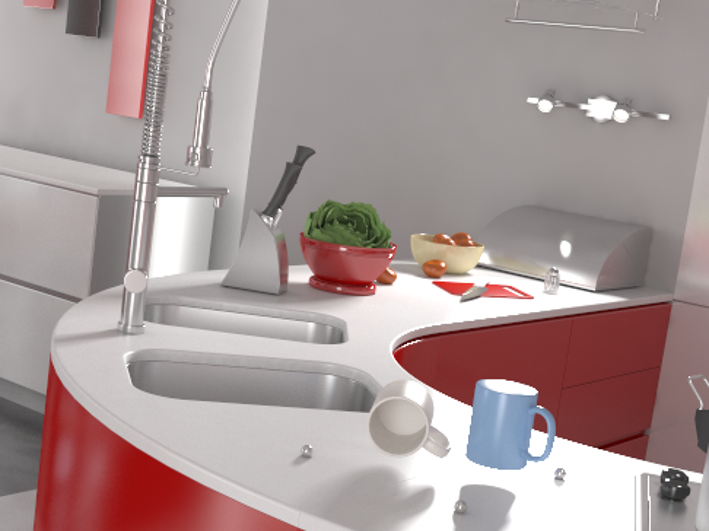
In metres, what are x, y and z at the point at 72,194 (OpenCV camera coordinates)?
(-1.00, -0.25, 4.54)

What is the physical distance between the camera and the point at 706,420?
1.47 metres

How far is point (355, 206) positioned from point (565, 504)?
151cm

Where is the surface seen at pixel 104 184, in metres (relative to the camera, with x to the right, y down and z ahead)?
(-0.90, -0.29, 4.64)

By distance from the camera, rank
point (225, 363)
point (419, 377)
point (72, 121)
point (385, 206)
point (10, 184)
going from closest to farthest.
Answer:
point (225, 363), point (419, 377), point (385, 206), point (10, 184), point (72, 121)

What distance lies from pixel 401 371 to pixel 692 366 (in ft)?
5.57

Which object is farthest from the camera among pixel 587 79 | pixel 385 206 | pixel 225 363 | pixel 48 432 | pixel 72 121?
pixel 72 121

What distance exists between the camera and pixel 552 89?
3.82m

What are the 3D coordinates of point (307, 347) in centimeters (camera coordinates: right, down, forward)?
(-9, 15, 233)

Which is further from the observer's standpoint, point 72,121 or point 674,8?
point 72,121

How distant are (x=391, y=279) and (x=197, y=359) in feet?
3.52

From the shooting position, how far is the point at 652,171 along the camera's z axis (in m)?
3.75

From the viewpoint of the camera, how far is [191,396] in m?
2.18

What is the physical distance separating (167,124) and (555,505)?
3825mm

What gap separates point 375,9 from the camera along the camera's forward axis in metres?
4.31

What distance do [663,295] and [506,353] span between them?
33.1 inches

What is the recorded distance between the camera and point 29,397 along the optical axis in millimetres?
4803

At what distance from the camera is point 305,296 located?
2.86 meters

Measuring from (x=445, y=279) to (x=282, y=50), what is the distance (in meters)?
1.47

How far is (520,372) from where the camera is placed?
3082mm

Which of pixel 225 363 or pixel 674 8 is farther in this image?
pixel 674 8

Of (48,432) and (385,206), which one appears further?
(385,206)

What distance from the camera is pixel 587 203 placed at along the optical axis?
3.88m
